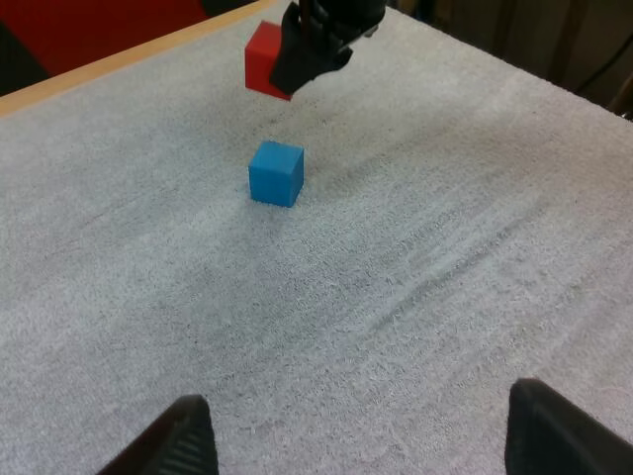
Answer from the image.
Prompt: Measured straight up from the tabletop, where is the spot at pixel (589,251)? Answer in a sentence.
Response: Relative to the tabletop, the height of the spot at pixel (589,251) is 0.0cm.

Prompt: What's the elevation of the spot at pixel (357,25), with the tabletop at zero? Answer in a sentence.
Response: Measured up from the tabletop, the spot at pixel (357,25) is at 18.0cm.

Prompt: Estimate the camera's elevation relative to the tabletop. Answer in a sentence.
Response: The lens's height over the tabletop is 37.2cm.

